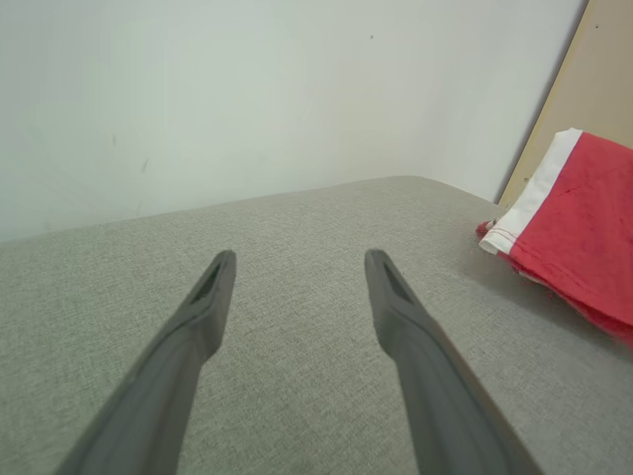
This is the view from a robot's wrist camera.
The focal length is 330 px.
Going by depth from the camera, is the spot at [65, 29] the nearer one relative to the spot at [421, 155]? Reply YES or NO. YES
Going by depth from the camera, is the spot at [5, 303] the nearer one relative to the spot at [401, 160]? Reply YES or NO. YES
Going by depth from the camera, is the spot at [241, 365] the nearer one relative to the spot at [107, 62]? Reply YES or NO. YES
